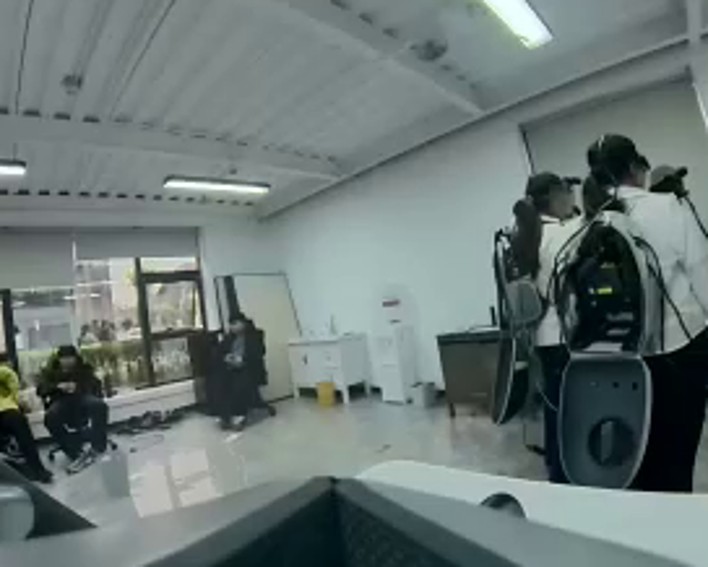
Prompt: Which has the larger depth value, the point at (610,472) or the point at (581,1)? Tell me briefly.
Response: the point at (581,1)

Prompt: In this picture, how far from the camera is the point at (199,552)? (Unit: feet) Tell me briefly.
Response: The camera is 0.2 feet from the point at (199,552).

Prompt: Is the point at (503,310) farther from the camera than the point at (308,370), or is it the other way around? Tell me briefly.
Response: The point at (308,370) is farther.

Prompt: Need depth of the point at (157,269) from the camera. (Unit: feet) Tell me briefly.
Response: It's about 15.4 feet away.

Prompt: Estimate, in the real 3D scene, the distance from the point at (308,370) to the point at (581,1). (Unit: feet) Tell me briefly.
Response: They're about 14.5 feet apart.

Prompt: What's the camera depth reading for the point at (206,193)? (Unit: feet) Tell me briefly.
Response: It's 15.5 feet away.

Prompt: How far is the point at (503,310) located from the point at (199,552)? (Unit: feet) Tell me briefly.
Response: Just about 5.8 feet.

